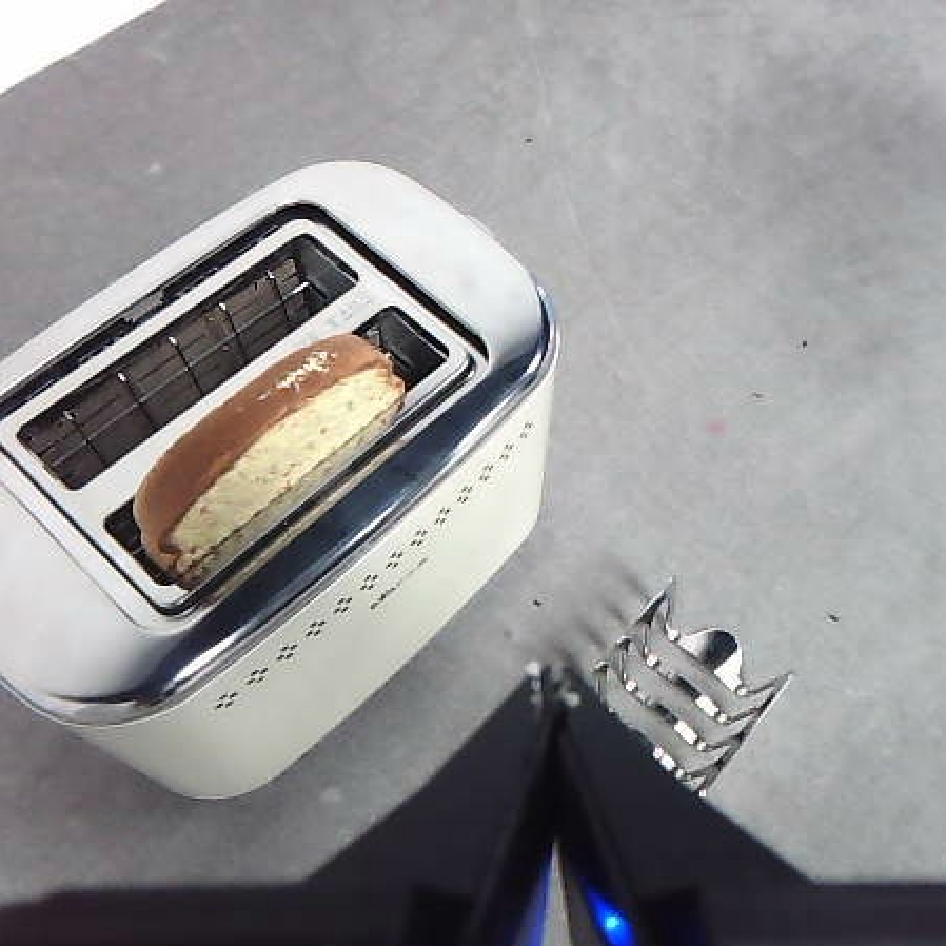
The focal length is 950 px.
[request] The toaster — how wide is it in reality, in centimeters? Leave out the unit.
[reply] 24.9
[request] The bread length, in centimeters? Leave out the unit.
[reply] 10.1
